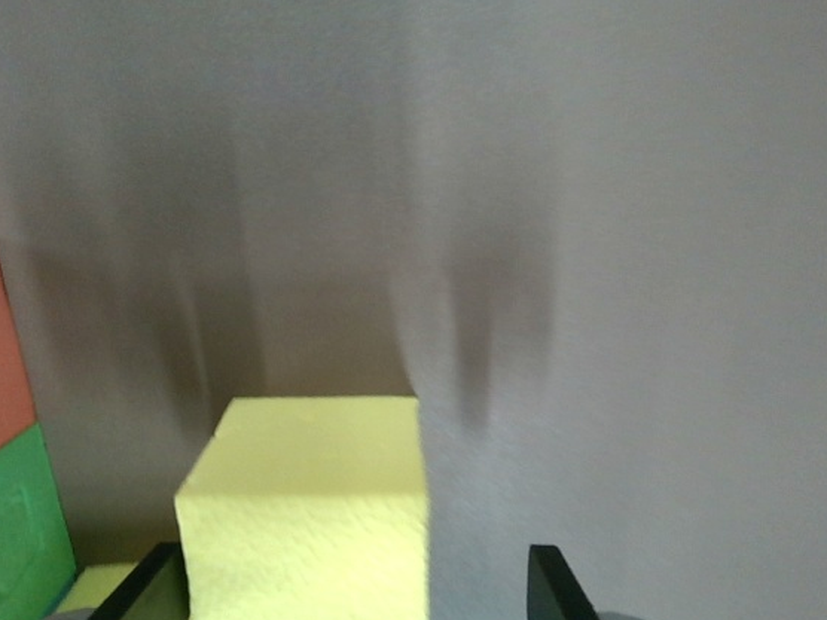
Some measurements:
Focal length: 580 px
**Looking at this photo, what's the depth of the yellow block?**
Looks like 133 mm.

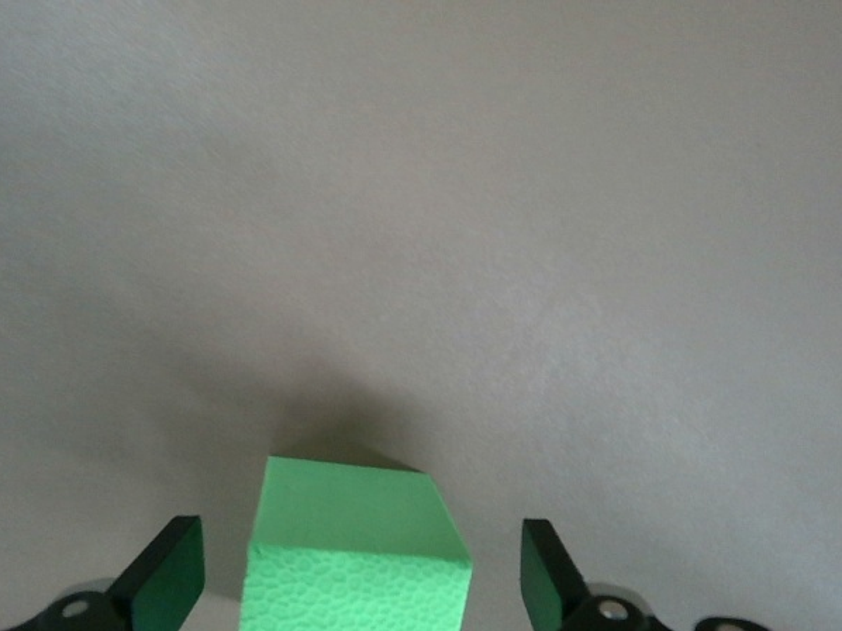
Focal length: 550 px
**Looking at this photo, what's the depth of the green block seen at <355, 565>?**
Looks like 138 mm.

